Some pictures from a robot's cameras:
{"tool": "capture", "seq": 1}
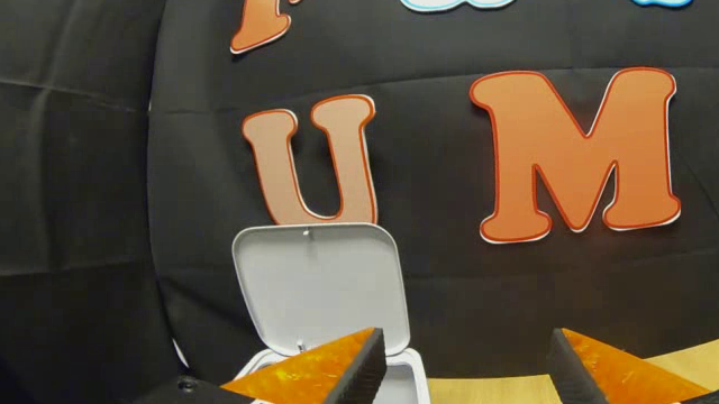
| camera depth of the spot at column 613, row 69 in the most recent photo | 0.475m |
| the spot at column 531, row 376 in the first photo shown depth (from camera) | 0.665m |
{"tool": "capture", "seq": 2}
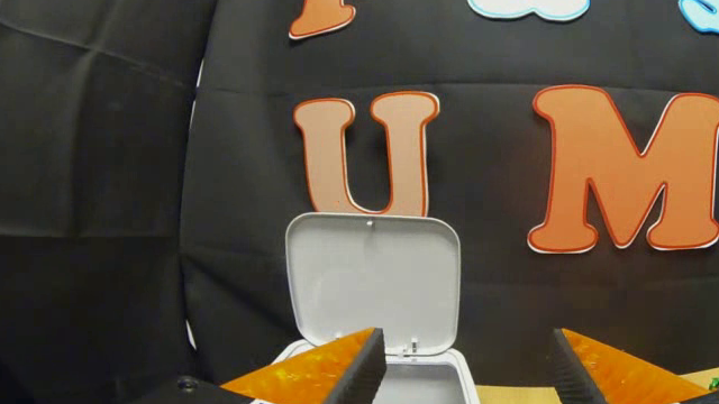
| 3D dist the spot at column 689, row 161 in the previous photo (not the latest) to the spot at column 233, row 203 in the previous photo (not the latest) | 0.991m |
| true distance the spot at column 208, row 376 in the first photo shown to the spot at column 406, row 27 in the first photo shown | 1.182m |
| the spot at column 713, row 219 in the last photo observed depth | 0.418m |
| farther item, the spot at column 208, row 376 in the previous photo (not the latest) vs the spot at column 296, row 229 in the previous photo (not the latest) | the spot at column 208, row 376 in the previous photo (not the latest) |
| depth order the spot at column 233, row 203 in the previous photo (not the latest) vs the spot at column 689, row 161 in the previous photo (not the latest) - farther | the spot at column 233, row 203 in the previous photo (not the latest) |
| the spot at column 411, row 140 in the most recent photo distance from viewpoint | 0.655m |
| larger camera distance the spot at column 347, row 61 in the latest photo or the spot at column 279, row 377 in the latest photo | the spot at column 347, row 61 in the latest photo |
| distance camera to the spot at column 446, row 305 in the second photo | 0.438m |
